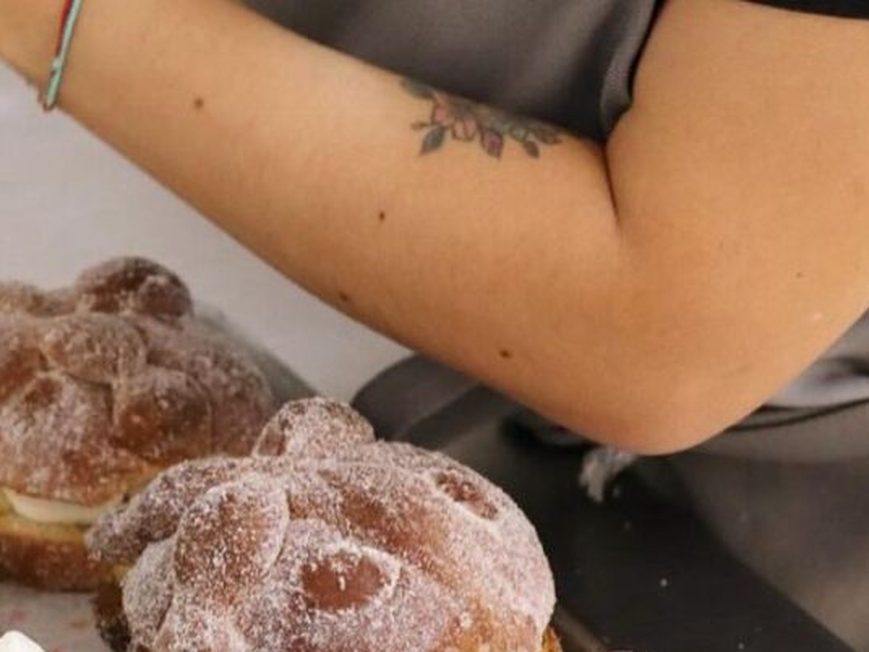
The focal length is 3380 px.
How far does the cream-filled pastry near x=313, y=596 lie from the point of view of this shot in cm? Answer in a sentence. Answer: I'd say 89.0 centimeters.
